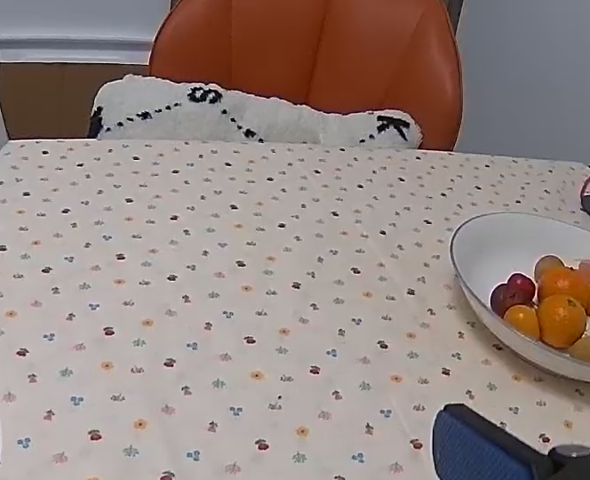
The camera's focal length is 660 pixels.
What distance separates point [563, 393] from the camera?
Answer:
42.4 cm
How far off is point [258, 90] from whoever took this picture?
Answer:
103.8 cm
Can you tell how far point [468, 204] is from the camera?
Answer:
66.3 cm
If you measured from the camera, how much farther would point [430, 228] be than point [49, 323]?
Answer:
19.7 cm
